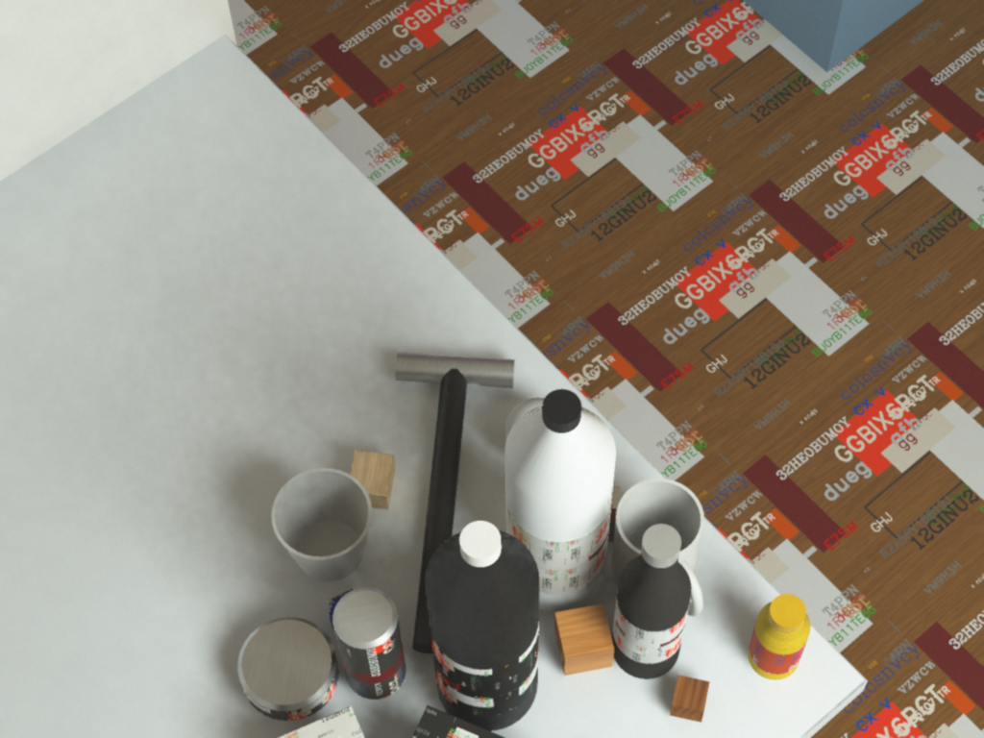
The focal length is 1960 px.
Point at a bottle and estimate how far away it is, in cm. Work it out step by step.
Pixel: (561, 496)
Opposite edges: (505, 500), (611, 500)
Size in the image = 611 - 505 = 106 px
Real size ≈ 8.5 cm
Depth = focal length * real size / size in the image = 1960 * 8.5 / 106 = 157.2 cm
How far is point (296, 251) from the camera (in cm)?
191.7
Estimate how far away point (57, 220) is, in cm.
193.8
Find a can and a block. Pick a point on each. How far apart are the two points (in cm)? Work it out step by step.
Can: pixel (370, 643), depth ≈ 158.1 cm
Block: pixel (375, 476), depth ≈ 176.5 cm
Offset in the image plane ≈ 12.5 cm
Depth offset = 176.5 - 158.1 = 18.4 cm
Total distance = sqrt(offset in the image plane^2 + depth offset^2) = sqrt(12.5^2 + 18.4^2) = 22.2 cm
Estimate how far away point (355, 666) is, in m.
1.63
